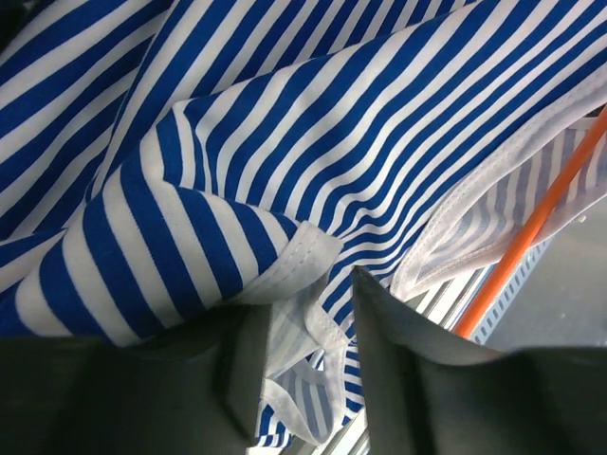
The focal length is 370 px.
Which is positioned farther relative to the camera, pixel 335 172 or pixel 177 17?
pixel 335 172

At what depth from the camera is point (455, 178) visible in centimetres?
16.3

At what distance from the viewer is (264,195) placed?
4.94 inches

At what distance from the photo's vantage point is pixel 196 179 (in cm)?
10.3

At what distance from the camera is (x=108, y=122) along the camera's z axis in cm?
11.8

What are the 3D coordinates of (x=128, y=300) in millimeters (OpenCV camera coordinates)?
(-45, 18, 92)

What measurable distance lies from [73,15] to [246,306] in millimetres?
95

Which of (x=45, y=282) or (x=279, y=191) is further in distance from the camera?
(x=279, y=191)

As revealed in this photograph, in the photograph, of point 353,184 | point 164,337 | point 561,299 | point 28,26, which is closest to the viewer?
point 164,337

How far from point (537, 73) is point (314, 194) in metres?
0.100

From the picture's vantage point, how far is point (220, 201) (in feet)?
0.327

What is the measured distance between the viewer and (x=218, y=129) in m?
0.107

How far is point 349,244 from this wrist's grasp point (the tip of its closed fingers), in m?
0.022

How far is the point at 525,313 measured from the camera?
1.374 feet

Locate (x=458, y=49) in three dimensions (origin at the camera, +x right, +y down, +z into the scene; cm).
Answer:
(4.9, -5.9, 12.1)

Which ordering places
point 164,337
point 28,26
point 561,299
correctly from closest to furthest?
point 164,337, point 28,26, point 561,299

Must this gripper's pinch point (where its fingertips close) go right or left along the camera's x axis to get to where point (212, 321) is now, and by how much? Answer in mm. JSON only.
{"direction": "left", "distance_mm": 24}

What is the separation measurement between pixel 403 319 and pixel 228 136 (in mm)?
71

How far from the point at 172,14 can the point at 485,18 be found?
97 millimetres

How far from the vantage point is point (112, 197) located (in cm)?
9.1

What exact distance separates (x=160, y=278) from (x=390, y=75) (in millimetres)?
91

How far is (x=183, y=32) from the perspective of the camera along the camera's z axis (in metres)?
0.105

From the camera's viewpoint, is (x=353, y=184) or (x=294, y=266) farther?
(x=353, y=184)

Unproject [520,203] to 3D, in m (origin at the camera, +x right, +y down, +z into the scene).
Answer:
(0.107, -0.013, 0.186)

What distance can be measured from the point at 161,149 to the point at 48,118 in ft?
0.131

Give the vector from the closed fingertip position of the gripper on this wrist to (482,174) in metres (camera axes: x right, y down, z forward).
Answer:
(0.078, -0.043, 0.017)

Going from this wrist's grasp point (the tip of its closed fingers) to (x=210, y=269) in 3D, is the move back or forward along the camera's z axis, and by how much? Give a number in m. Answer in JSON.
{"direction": "back", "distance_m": 0.052}
